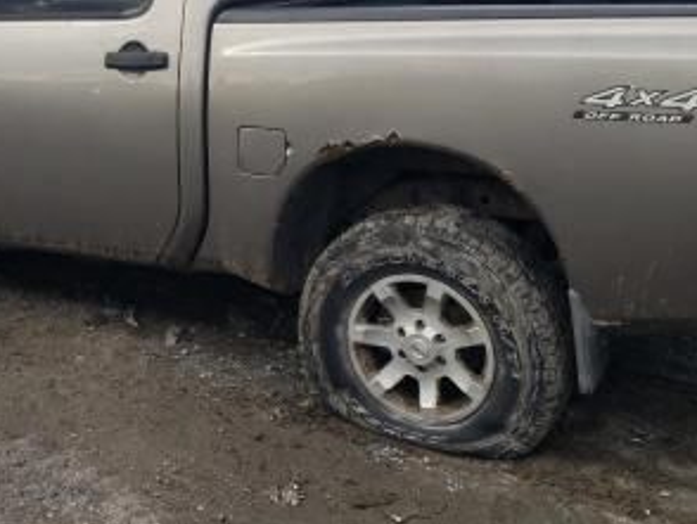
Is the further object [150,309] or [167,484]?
[150,309]

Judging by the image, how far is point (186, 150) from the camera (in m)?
4.16

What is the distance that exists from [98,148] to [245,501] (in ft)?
4.47

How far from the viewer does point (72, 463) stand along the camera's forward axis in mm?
3908

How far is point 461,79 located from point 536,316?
0.74 m

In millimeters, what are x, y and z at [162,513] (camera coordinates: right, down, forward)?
(-537, 719, 3637)

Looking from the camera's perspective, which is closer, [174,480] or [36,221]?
[174,480]

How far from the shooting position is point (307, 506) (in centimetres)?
371

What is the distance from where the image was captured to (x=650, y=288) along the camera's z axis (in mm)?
3658

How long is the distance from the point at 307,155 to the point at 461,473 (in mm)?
1088

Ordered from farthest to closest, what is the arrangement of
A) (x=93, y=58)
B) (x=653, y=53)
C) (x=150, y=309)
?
(x=150, y=309) → (x=93, y=58) → (x=653, y=53)

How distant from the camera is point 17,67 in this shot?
173 inches

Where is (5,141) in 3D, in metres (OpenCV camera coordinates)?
(-1.25, -0.44, 4.48)

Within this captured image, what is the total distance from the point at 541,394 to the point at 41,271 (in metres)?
2.67

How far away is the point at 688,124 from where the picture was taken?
342 centimetres

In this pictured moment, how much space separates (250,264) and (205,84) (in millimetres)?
628

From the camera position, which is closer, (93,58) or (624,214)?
(624,214)

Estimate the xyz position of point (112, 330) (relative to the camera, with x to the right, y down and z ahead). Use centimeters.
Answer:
(-94, 27, 498)

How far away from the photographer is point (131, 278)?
557cm

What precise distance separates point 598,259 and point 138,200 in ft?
5.22

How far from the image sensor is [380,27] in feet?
12.5

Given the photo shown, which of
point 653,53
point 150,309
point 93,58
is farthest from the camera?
point 150,309

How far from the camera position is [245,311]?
17.3 ft
